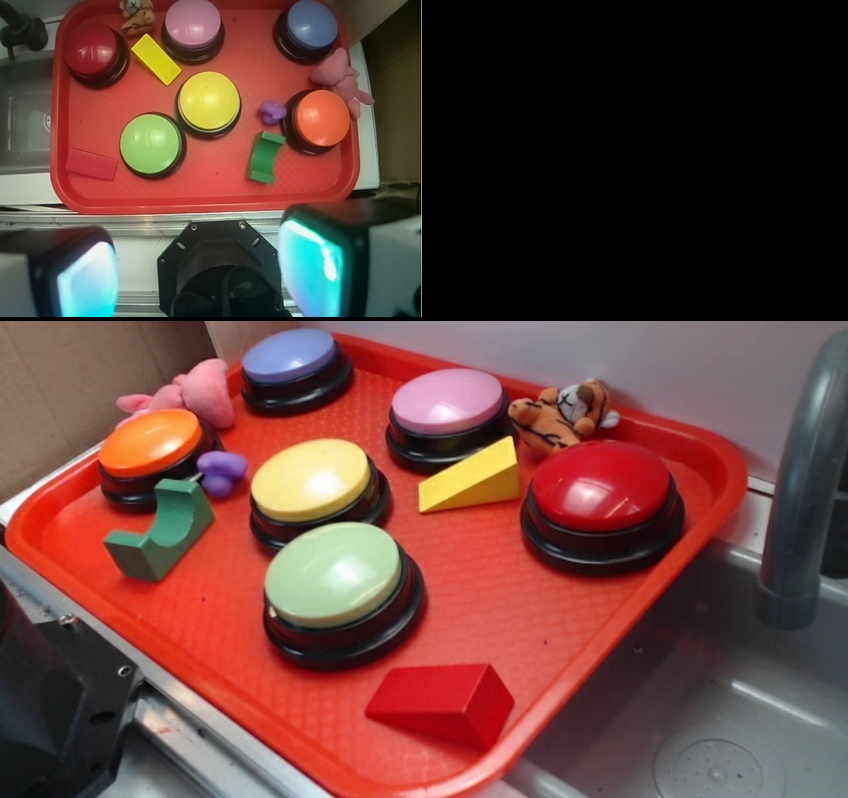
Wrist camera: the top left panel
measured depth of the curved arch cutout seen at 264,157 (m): 0.279
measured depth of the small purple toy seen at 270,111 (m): 0.268
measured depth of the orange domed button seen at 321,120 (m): 0.259
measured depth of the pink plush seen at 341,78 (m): 0.257
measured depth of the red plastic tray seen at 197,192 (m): 0.290
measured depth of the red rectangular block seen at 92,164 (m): 0.286
